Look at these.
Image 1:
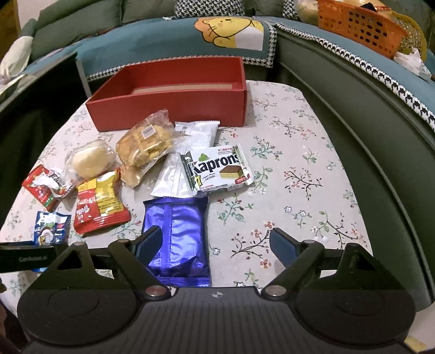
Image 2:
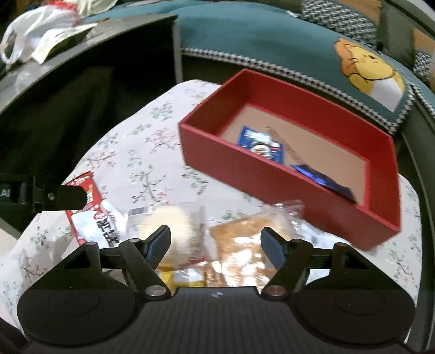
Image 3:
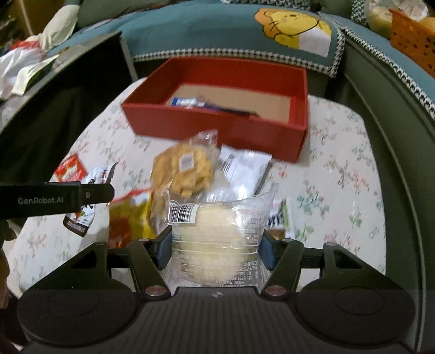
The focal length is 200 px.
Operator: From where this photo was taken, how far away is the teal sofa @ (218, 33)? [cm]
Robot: Approx. 47 centimetres.
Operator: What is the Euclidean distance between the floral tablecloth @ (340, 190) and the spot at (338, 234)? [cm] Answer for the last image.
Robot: Approx. 6 centimetres.
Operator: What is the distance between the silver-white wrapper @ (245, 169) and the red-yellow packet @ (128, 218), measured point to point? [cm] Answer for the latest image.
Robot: Approx. 16 centimetres.
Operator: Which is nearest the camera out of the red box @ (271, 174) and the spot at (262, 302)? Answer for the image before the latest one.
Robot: The spot at (262, 302).
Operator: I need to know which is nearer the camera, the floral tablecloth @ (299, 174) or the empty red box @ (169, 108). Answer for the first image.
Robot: The floral tablecloth.
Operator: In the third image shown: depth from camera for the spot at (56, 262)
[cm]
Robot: Approx. 22 centimetres.
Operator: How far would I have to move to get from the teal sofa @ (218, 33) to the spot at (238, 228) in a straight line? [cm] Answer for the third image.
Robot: Approx. 58 centimetres.
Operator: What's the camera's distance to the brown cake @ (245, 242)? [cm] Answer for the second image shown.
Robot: Approx. 18 centimetres.
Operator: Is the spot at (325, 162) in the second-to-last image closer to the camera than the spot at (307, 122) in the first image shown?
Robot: Yep.
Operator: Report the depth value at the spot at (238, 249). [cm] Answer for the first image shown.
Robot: Approx. 20 centimetres.
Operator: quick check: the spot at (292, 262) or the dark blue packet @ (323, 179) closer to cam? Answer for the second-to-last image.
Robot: The spot at (292, 262).
